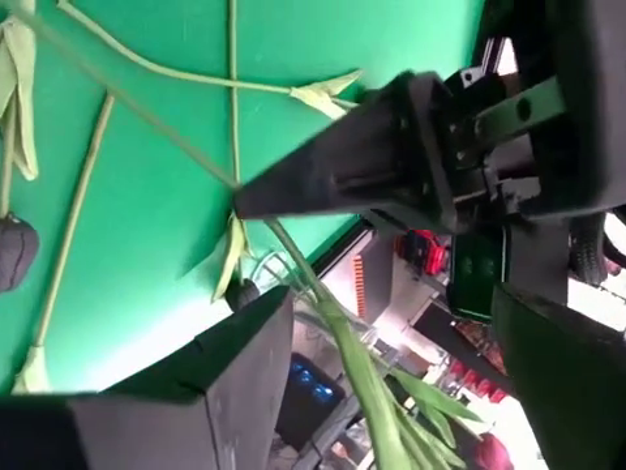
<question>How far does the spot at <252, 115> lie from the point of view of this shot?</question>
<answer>~34.5 centimetres</answer>
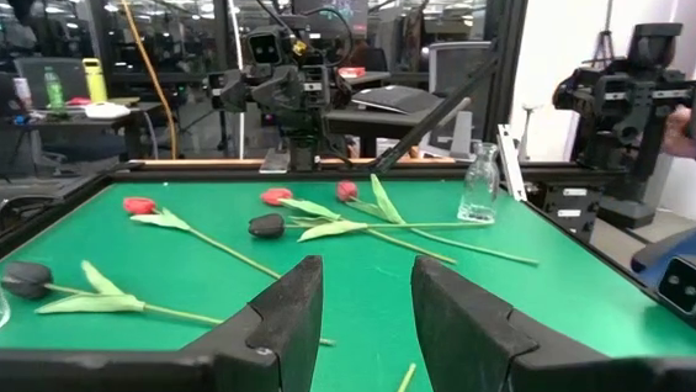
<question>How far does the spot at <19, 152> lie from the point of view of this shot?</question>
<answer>~308.5 centimetres</answer>
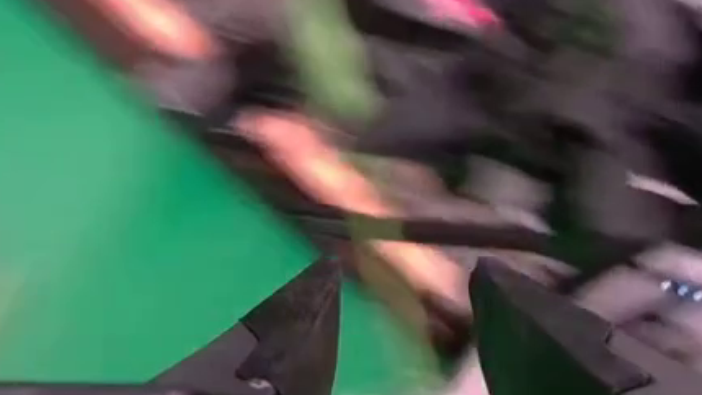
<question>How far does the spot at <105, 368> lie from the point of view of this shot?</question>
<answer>~35.5 centimetres</answer>
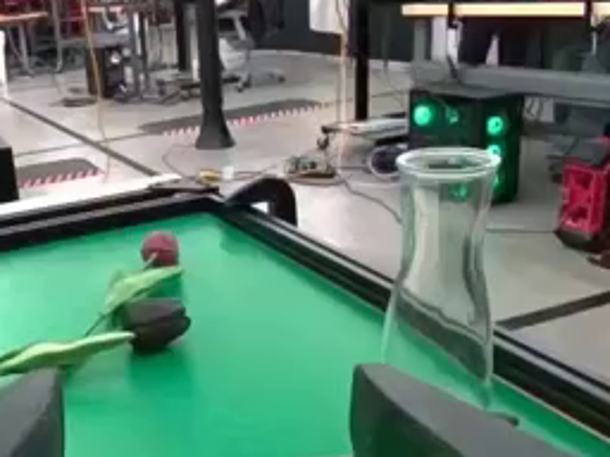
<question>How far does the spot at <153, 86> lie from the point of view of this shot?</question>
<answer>~636.8 centimetres</answer>
